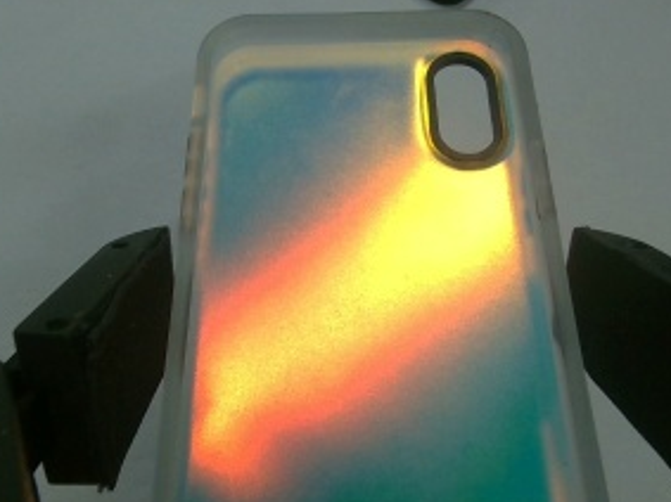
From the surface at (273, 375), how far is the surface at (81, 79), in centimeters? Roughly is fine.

~14 cm

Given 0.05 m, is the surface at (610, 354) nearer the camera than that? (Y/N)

N

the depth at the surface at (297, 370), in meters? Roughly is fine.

~0.08 m

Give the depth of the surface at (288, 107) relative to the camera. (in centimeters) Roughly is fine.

~10 cm

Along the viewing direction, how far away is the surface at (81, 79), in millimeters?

~169 mm

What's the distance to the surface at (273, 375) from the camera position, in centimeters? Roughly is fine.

~8 cm

